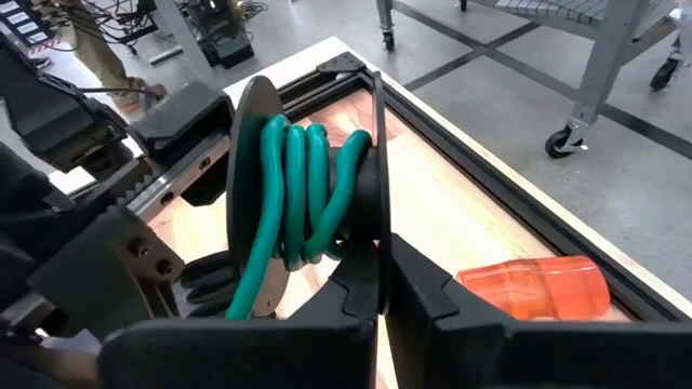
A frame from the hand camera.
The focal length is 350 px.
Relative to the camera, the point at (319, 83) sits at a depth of 0.56 meters.
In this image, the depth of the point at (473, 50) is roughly 1.91 meters.
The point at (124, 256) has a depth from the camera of 0.11 meters.
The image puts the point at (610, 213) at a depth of 1.14 meters.
